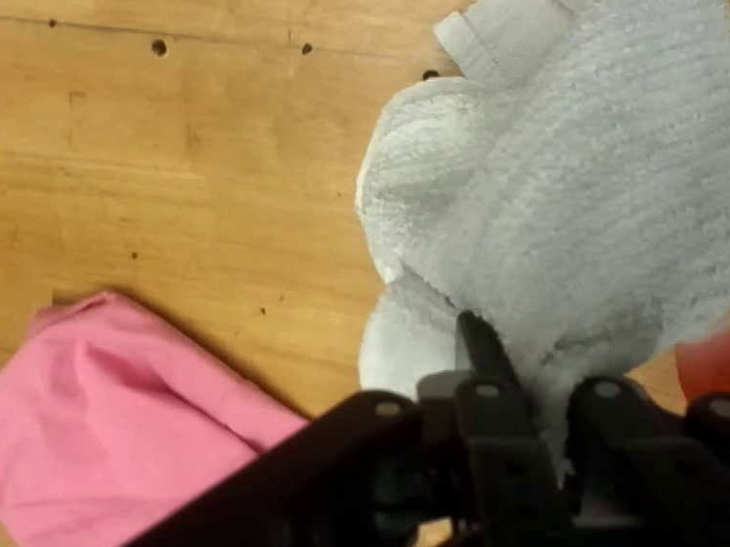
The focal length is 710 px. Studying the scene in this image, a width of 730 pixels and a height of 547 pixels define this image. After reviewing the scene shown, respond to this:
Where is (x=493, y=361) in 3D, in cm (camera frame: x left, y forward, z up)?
(-2.6, 14.1, -1.8)

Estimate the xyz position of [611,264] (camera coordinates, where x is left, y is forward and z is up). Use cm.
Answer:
(-5.1, 14.5, 0.2)

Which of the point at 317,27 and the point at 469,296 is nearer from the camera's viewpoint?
the point at 469,296

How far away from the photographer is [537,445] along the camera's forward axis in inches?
4.09

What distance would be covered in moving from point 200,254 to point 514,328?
32.7 cm

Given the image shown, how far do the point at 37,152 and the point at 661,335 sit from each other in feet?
1.377

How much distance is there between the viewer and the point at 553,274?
0.149 meters

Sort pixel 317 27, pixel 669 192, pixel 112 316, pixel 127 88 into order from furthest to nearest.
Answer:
pixel 112 316 > pixel 127 88 > pixel 317 27 > pixel 669 192

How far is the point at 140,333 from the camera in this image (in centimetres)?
45.7

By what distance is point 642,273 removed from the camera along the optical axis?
0.145 m

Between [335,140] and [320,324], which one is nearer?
[335,140]

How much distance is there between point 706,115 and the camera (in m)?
0.142

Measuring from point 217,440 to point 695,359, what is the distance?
0.973ft

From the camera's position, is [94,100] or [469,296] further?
[94,100]

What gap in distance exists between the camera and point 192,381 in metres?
0.463

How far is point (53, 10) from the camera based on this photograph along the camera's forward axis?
1.364ft

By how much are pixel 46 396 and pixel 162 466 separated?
8.8 cm

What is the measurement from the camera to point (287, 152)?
408 mm

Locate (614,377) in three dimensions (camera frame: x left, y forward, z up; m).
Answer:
(-0.046, 0.131, -0.019)

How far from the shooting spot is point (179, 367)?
0.462 m

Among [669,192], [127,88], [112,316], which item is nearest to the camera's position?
[669,192]

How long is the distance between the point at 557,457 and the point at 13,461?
45.6 cm

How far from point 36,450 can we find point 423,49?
1.192ft
